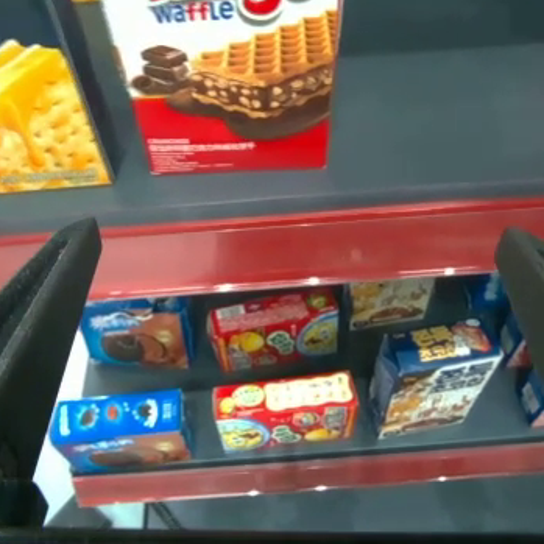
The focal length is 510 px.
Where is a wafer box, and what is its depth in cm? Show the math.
Pixel: (233, 69)
Edges: (123, 78), (332, 78)
Apparent size = 332 - 123 = 209 px
Physical size: about 9.3 cm
Depth = focal length * physical size / apparent size = 510 * 9.3 / 209 = 22.7 cm
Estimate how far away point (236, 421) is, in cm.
49.8
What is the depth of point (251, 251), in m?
0.257
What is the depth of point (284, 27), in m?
0.211
